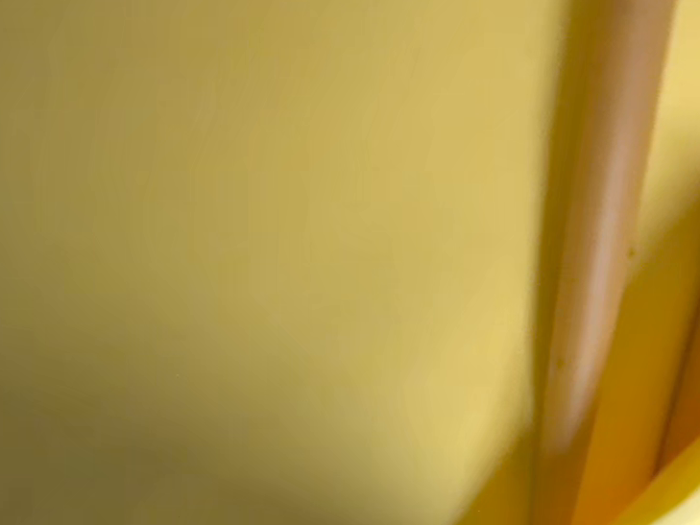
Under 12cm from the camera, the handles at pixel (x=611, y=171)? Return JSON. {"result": true}
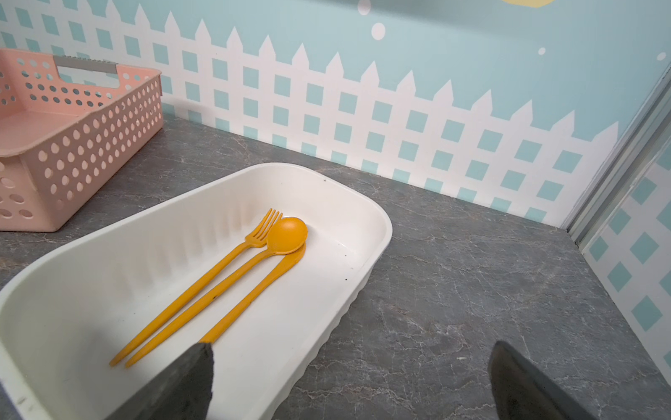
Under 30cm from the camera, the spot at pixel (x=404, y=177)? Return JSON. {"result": false}
